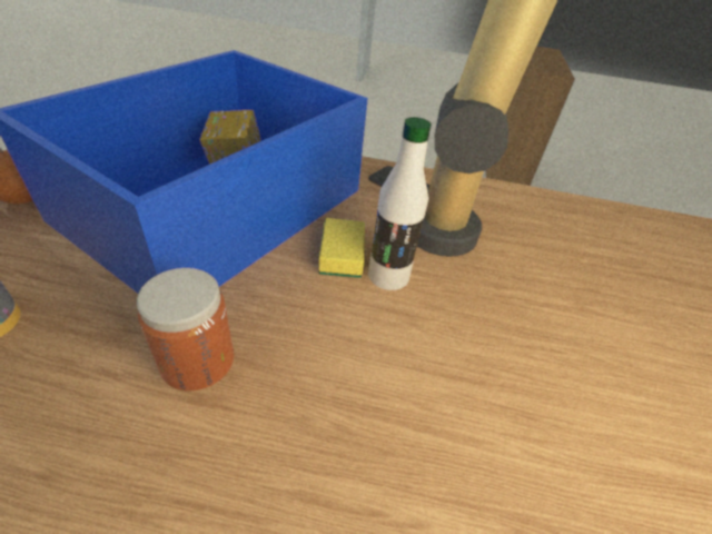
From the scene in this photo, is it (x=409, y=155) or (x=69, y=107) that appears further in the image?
(x=69, y=107)

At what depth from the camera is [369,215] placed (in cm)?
72.3

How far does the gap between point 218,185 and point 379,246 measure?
0.21m

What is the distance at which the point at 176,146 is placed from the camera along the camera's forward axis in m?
0.76

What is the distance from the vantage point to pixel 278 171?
56.4cm

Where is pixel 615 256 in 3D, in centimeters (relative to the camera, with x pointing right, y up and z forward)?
(42.8, 1.7, 69.7)

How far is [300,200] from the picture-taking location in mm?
638

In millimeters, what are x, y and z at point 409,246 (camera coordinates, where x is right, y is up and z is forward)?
(70, 27, 546)

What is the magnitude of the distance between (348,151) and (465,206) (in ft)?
0.69

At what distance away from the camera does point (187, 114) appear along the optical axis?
2.445 ft

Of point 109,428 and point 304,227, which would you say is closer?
point 109,428

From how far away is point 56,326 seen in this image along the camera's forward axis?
502 mm

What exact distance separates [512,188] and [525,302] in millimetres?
314

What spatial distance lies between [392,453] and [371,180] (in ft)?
1.68

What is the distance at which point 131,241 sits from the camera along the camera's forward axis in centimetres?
46.6

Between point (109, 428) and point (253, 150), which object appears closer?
point (109, 428)

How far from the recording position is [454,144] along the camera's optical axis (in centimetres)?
54.4
